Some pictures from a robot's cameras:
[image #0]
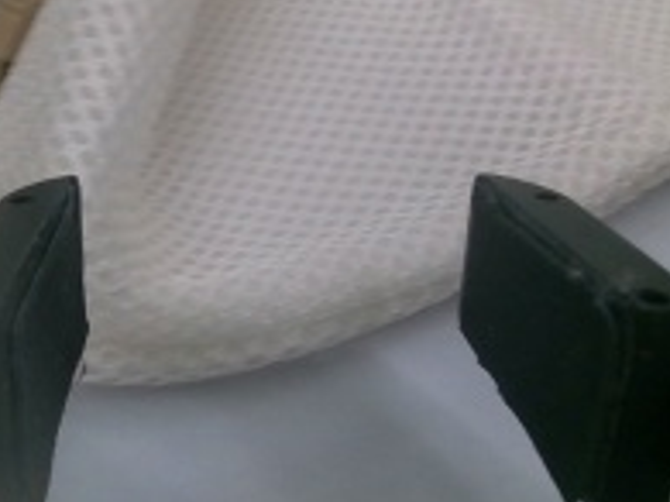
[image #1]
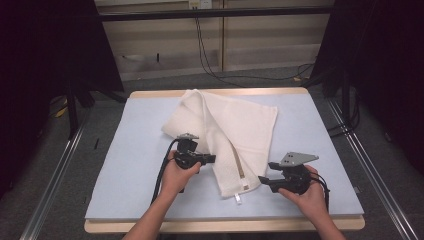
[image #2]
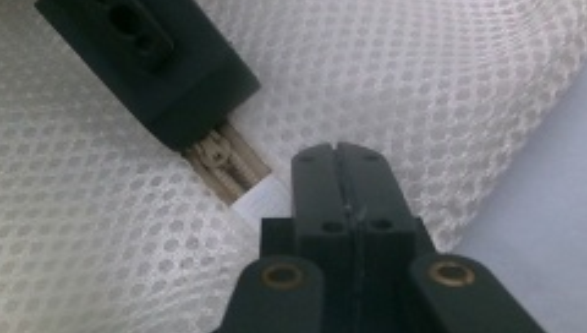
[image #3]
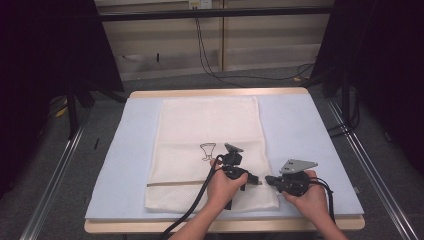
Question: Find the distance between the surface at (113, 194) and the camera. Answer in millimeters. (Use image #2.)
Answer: About 103 mm

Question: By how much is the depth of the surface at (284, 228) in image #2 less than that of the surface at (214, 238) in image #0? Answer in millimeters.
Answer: 48 mm

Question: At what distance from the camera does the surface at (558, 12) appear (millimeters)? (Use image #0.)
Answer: About 194 mm

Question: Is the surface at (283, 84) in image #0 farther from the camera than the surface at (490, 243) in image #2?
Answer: Yep

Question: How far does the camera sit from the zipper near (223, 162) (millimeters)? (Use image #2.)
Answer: About 105 mm

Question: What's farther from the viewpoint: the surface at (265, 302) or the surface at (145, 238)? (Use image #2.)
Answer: The surface at (145, 238)

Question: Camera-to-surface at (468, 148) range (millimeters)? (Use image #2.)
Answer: About 100 mm

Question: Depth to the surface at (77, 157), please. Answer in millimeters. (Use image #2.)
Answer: About 108 mm

